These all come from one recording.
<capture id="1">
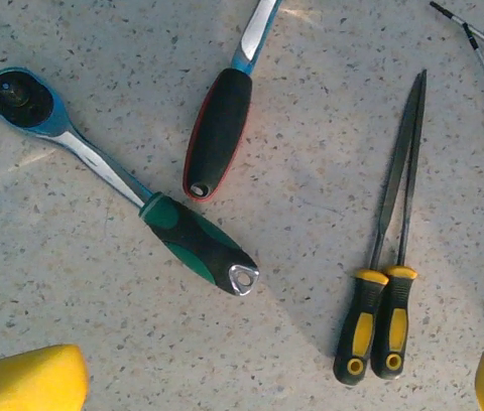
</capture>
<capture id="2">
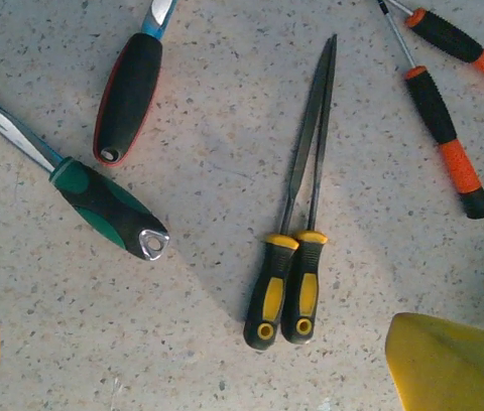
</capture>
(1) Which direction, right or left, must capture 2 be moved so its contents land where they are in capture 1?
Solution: right
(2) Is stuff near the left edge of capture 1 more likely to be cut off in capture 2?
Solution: yes
